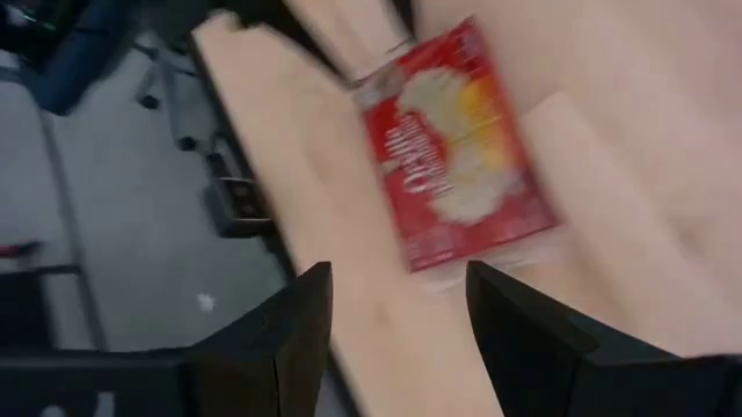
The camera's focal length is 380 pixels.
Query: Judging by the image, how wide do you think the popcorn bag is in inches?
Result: 3.8
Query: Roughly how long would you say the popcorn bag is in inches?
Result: 6.0
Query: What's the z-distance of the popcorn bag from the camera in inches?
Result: 9.8
